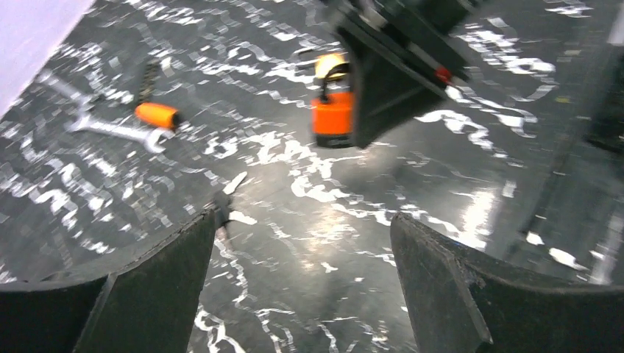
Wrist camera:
**Question:** Which statement about distance from the camera is true: the key at column 222, row 205 is nearer or the padlock at column 333, row 110 is nearer?
a: the padlock is nearer
b: the key is nearer
**Answer:** a

**Question:** If the gripper's shell got scuffed by the key at column 222, row 205, which side, left or right in the camera's view, would the scuff most likely be on?
a: right
b: left
**Answer:** b

**Question:** Cropping steadily from the left border, which object starts losing pixels first: the padlock at column 333, row 110 or the key at column 222, row 205?
a: the padlock
b: the key
**Answer:** b

